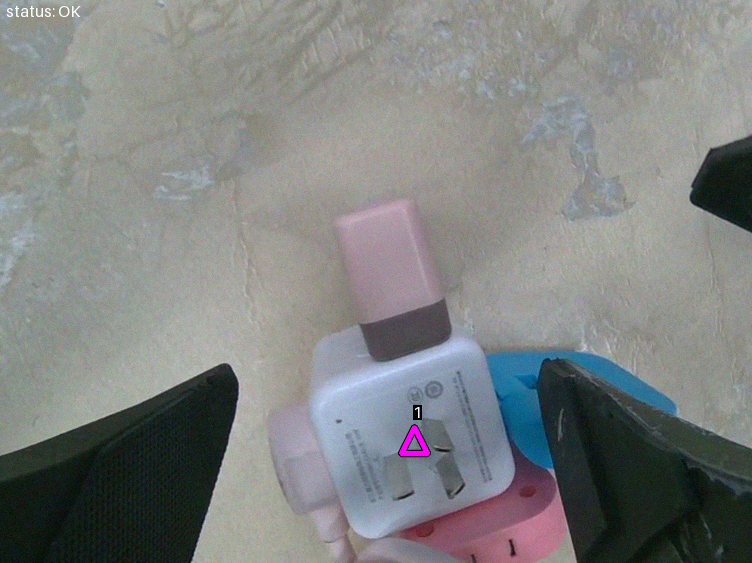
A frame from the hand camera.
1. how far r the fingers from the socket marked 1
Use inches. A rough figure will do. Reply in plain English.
approx 1 inch
